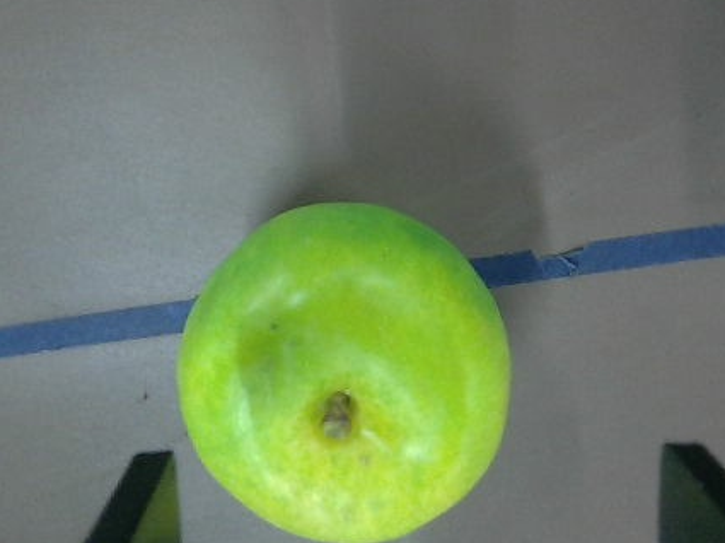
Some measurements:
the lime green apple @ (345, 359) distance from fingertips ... 28 millimeters
